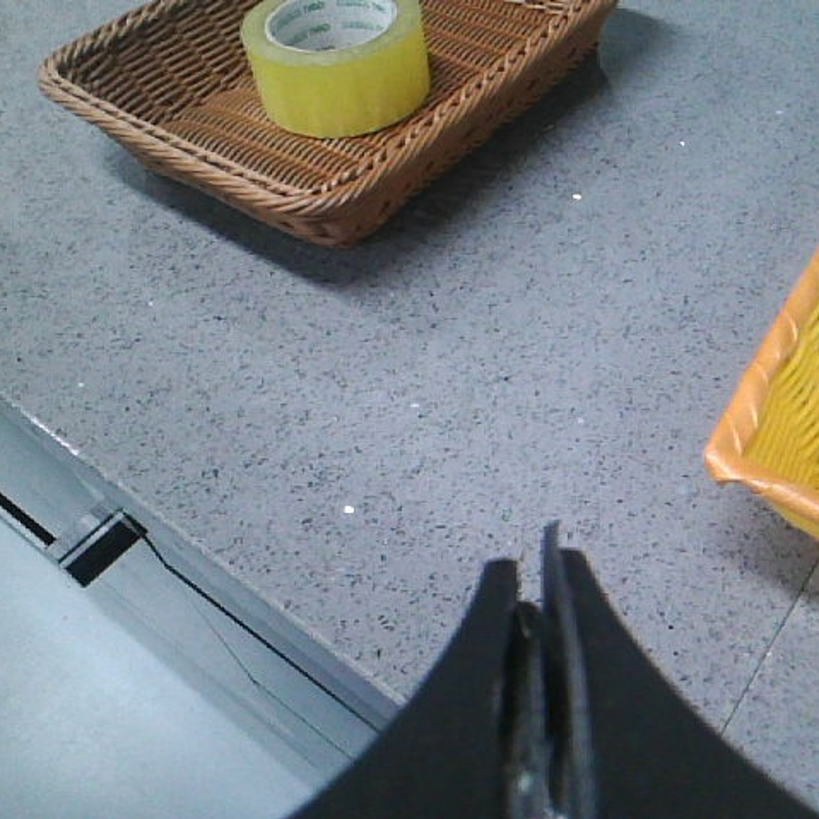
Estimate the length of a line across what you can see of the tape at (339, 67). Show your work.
Real size ≈ 10.6 cm
Opposite edges: (252, 68), (428, 68)
Size in the image = 428 - 252 = 176 px
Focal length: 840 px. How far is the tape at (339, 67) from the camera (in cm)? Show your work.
Distance = focal length · real size / size in the image = 840 · 10.6 / 176 = 50.6 cm
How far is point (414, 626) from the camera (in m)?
0.33
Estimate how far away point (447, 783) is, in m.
0.07
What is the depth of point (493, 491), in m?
0.37
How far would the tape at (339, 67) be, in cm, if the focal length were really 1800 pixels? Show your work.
Distance = focal length · real size / size in the image = 1800 · 10.6 / 176 = 108.4 cm
